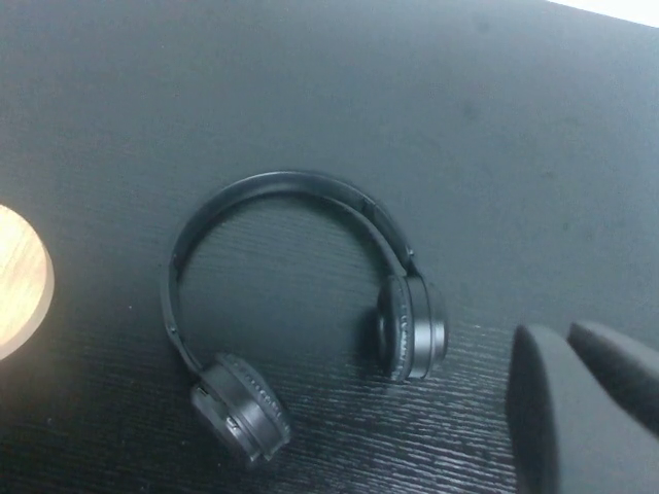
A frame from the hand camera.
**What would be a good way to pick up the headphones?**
Grip the headband gently

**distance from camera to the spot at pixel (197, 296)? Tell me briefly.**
From where the picture was taken, the spot at pixel (197, 296) is about 437 mm away.

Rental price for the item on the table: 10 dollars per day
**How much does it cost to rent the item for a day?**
It costs 10 dollars per day.

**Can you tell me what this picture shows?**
A pair of black headphones lies on a dark tabletop, with a round, pale wooden object partly in view at the left and blurry gripper fingers at the lower right.

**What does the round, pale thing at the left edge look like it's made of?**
Light-coloured wood

